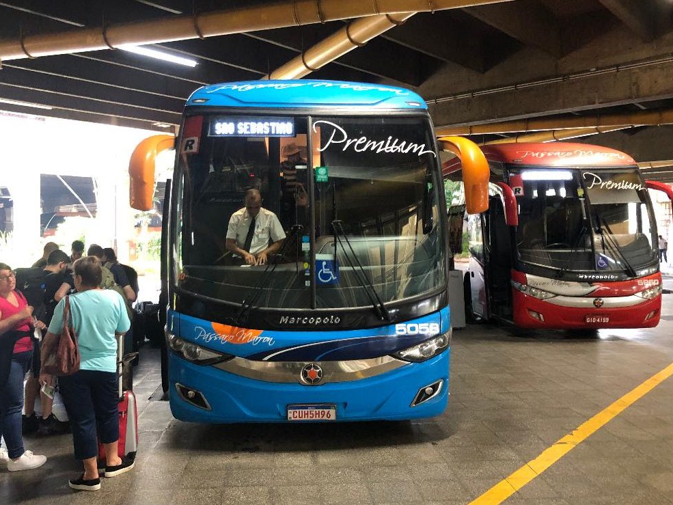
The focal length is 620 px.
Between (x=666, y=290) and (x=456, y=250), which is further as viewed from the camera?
(x=666, y=290)

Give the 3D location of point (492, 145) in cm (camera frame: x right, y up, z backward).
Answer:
(293, 201, -1165)

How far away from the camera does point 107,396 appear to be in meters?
4.55

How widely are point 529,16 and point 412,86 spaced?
3514 millimetres

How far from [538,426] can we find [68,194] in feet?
117

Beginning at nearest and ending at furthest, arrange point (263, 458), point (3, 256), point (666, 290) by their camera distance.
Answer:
point (263, 458) → point (666, 290) → point (3, 256)

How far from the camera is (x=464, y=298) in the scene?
44.2ft

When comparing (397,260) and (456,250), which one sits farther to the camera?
(456,250)

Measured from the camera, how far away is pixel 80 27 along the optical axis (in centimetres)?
889

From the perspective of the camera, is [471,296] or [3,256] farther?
[3,256]

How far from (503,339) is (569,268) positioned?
5.72ft

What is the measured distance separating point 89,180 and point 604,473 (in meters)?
36.2

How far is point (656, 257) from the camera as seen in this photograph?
33.9 feet

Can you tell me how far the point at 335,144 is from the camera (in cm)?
534

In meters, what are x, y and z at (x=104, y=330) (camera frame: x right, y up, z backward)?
(-1.69, -0.57, -4.50)

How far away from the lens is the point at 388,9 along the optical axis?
24.1ft

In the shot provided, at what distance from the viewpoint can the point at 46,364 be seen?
4337 mm

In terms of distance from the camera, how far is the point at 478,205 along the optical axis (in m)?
5.57

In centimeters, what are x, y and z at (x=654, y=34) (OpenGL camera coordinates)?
(512, 350, -1004)

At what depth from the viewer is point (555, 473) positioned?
15.4 ft

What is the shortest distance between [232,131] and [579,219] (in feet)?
22.8

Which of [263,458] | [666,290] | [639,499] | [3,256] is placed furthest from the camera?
[3,256]

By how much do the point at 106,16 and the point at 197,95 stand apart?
4346mm
